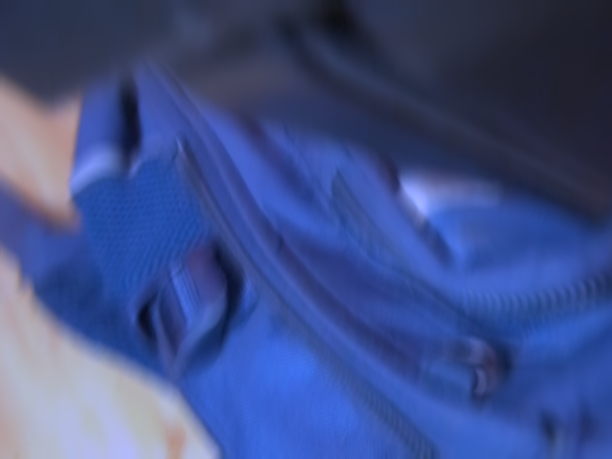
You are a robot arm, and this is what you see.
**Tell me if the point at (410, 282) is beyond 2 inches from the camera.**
Yes.

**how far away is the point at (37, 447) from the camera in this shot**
Somewhere near 12.8 inches.

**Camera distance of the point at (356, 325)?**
It's roughly 4.5 inches from the lens.

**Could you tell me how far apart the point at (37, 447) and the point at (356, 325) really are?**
Around 10.8 inches, point to point.

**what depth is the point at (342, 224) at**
Its depth is about 4.8 inches.

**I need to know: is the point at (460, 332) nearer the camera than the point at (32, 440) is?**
Yes.

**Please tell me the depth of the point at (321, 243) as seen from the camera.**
Its depth is about 5.2 inches.

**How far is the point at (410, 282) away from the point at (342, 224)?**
Straight line: 1.0 inches.

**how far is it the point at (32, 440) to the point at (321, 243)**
Close to 10.4 inches.

